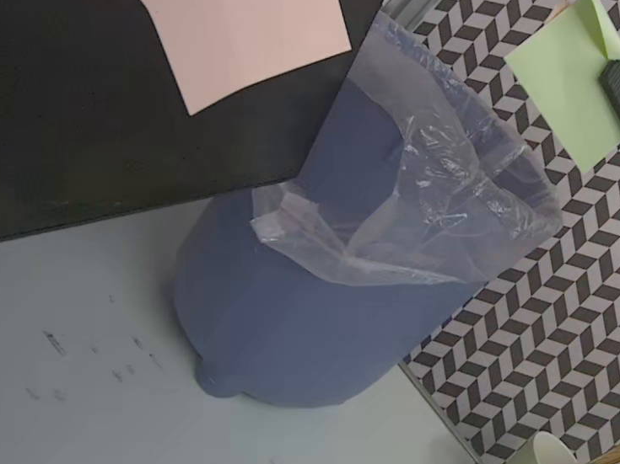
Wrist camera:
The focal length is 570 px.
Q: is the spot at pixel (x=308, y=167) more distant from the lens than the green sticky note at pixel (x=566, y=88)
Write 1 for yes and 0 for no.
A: 1
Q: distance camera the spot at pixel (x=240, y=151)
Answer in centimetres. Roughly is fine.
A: The depth is 29 centimetres.
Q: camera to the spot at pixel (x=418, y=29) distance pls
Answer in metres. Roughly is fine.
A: Looks like 0.72 metres.
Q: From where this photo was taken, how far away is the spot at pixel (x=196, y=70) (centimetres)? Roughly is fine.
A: Around 20 centimetres.
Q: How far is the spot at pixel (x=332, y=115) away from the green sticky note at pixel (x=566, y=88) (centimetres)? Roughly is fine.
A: 15 centimetres or so.
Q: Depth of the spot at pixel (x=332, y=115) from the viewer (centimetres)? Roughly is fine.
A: It's 37 centimetres away.
